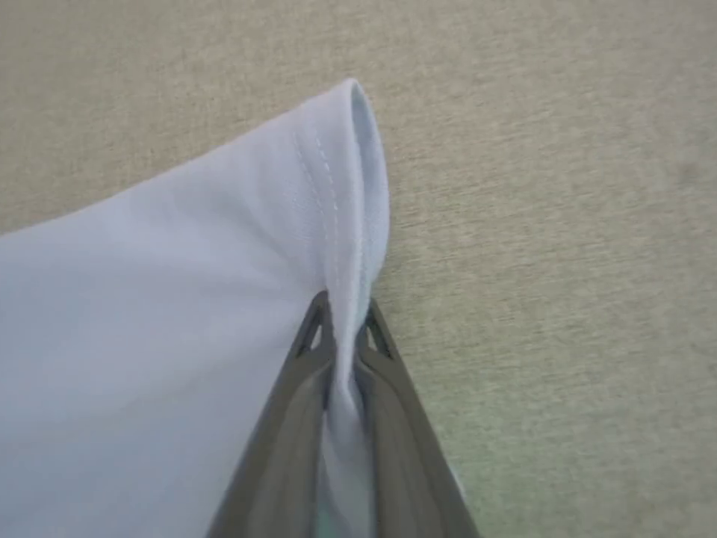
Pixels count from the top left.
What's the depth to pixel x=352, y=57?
13.9 centimeters

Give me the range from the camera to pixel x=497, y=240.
12.2 centimeters

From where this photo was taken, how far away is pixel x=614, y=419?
11.5 centimeters

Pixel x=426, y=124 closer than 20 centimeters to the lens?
yes

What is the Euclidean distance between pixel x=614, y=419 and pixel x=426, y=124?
11.1 centimeters

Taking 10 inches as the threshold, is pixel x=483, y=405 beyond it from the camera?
no

